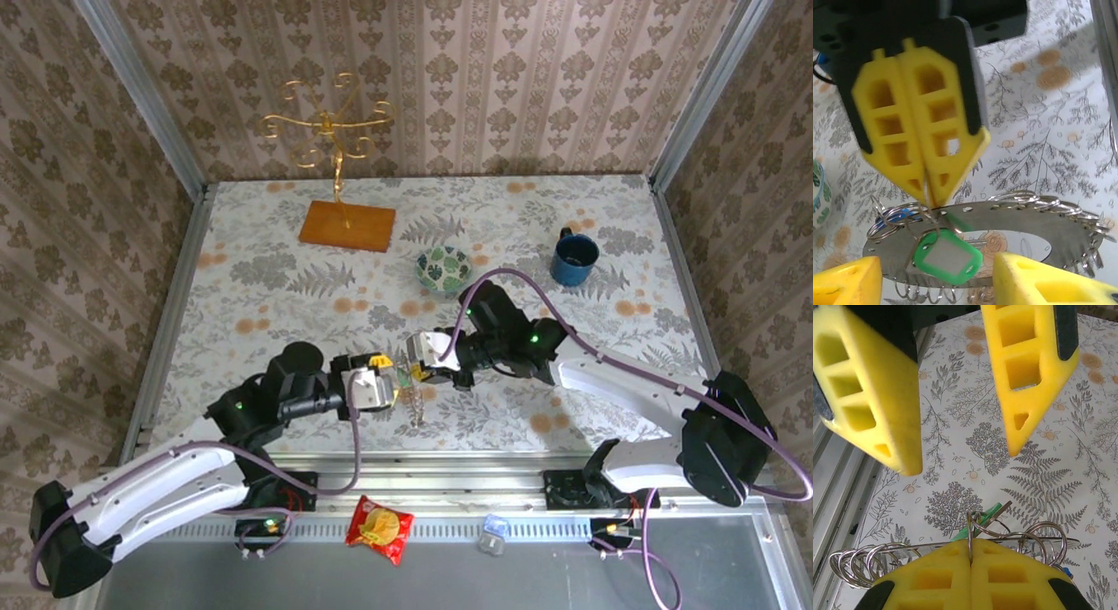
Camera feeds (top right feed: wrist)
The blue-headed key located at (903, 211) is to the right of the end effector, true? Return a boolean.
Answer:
false
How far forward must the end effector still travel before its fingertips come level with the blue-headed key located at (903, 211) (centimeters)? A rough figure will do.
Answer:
3 cm
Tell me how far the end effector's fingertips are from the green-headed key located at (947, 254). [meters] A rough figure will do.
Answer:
0.02 m
